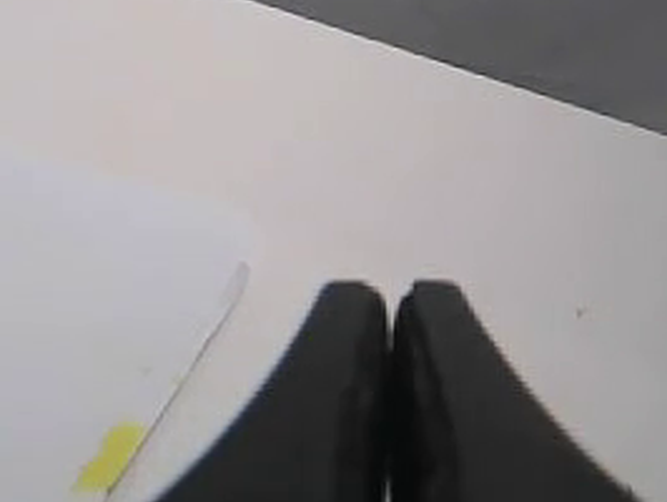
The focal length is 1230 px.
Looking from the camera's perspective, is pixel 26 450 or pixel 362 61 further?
pixel 362 61

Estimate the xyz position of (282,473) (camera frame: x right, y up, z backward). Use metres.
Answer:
(-0.003, -0.014, -0.083)

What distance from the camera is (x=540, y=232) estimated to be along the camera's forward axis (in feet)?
1.78

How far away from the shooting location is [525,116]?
63.7 cm

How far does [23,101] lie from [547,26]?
1.581 feet

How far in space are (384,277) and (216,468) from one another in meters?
0.41

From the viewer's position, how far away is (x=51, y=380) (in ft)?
1.34

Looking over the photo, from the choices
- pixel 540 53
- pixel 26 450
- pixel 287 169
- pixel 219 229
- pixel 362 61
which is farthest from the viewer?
pixel 540 53

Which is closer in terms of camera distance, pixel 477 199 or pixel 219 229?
pixel 219 229

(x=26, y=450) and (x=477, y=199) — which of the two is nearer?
(x=26, y=450)

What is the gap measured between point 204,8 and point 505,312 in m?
0.28

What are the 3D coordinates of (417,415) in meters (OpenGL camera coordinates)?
(0.006, -0.012, -0.093)

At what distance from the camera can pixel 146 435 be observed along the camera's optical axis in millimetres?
399

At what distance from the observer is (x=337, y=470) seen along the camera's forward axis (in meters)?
0.08

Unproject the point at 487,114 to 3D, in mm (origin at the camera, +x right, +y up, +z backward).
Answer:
(80, 70, -631)

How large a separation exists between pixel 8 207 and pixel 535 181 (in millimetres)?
242

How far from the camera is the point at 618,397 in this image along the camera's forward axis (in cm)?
46.0

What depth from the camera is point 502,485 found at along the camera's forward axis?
0.08 m

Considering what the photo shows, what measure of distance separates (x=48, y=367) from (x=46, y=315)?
0.086 ft

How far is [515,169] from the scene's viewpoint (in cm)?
58.6

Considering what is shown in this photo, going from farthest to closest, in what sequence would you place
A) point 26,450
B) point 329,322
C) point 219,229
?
point 219,229 > point 26,450 > point 329,322

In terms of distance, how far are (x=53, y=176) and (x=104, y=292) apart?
0.08 metres

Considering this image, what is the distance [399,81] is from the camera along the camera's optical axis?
0.64 meters
